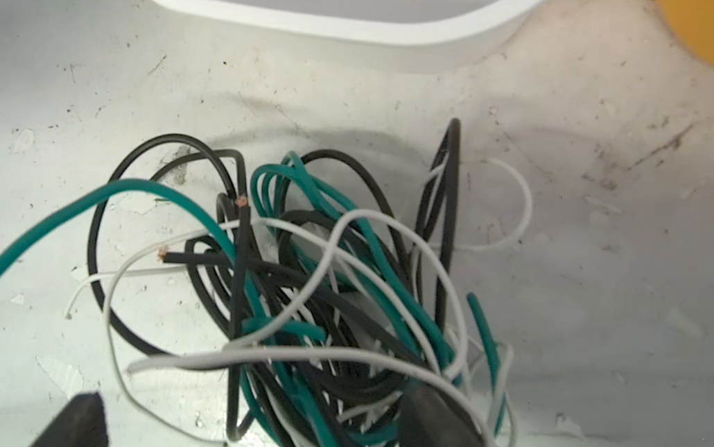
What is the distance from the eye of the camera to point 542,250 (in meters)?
0.185

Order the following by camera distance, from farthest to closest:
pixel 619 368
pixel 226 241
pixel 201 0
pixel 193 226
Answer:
pixel 193 226 → pixel 619 368 → pixel 226 241 → pixel 201 0

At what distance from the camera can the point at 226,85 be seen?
205 millimetres

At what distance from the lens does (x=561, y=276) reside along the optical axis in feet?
0.604

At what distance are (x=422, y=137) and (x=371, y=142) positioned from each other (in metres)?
0.020

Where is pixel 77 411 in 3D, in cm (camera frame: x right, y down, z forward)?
(-5.1, 3.2, 8.1)

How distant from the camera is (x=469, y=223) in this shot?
18.9cm

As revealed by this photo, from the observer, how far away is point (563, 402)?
0.183m

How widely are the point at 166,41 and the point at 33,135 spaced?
93 millimetres

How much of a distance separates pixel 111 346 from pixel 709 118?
243 millimetres

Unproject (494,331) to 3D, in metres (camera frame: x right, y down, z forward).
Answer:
(0.045, 0.033, 0.187)

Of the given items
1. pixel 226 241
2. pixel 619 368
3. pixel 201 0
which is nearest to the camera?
pixel 201 0

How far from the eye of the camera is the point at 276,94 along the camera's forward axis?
0.661 ft

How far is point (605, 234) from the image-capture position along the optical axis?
18.3 cm

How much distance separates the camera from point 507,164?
18.8cm

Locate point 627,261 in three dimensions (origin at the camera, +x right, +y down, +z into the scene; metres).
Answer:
(0.085, 0.009, 0.182)

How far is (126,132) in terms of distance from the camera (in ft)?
0.697

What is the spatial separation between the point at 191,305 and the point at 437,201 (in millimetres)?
111

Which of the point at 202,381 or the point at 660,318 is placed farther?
the point at 202,381

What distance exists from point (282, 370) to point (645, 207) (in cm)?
12.9

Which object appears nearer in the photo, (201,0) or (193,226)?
(201,0)

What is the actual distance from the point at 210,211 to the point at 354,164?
0.068 meters

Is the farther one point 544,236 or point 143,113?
point 143,113
